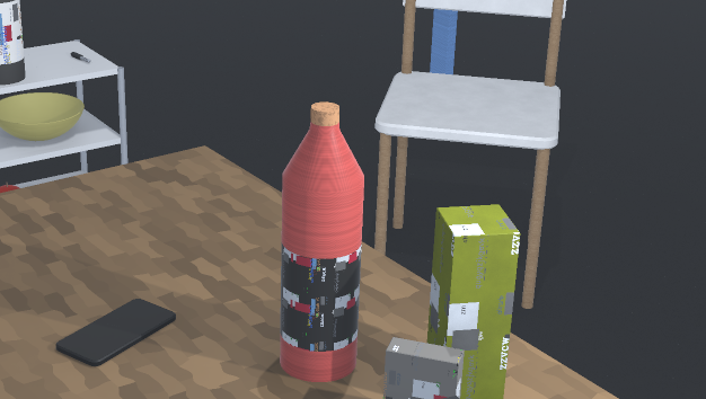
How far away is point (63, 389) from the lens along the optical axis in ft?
4.45

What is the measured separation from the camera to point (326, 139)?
1.29m

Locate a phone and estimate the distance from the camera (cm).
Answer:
(115, 331), 145.4 cm

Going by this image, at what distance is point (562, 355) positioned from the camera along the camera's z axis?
114.99 inches

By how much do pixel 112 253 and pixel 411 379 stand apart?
21.19 inches

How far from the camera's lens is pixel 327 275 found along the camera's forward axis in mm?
1332

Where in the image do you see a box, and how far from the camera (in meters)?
[420, 373], 1.288 meters

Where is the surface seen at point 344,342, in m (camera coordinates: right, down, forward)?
(-0.009, 0.158, 1.378)

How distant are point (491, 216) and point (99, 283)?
547 millimetres

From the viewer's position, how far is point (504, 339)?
132.7 cm

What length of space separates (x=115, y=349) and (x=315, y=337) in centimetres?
23.8

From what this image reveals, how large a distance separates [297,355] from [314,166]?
22.7cm

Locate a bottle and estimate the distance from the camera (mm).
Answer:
[320,253], 1320 mm

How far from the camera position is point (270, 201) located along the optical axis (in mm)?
1825

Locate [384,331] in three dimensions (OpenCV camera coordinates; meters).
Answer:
(0.037, 0.159, 1.493)

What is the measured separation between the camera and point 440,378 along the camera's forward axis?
1.28m

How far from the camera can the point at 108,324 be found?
147.0 cm
